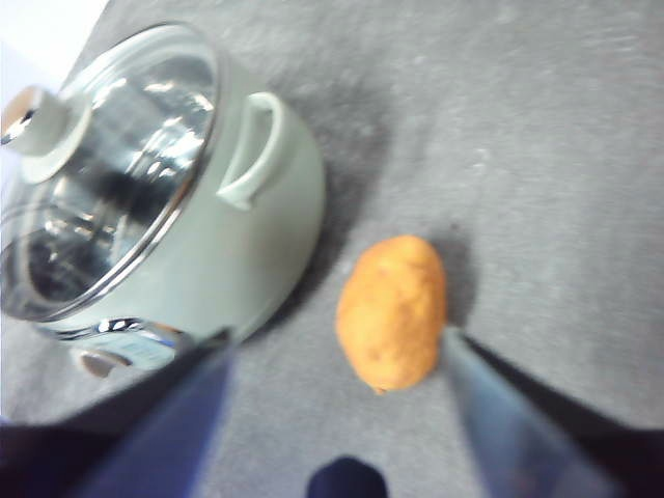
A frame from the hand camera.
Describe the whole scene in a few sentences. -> A pale electric-looking pot with a see-through lid stands on the left of a grey surface. To its right lies a lumpy, rounded orange-brown object that looks like a potato. Blurry gripper fingers reach in from the bottom of the view.
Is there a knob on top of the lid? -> Yes, there is.
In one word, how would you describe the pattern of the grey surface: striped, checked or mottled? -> Mottled
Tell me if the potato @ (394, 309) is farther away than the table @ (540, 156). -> no
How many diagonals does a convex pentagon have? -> A convex pentagon has five diagonals.
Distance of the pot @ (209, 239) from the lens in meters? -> 0.283m
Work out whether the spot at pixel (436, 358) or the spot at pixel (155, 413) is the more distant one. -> the spot at pixel (436, 358)
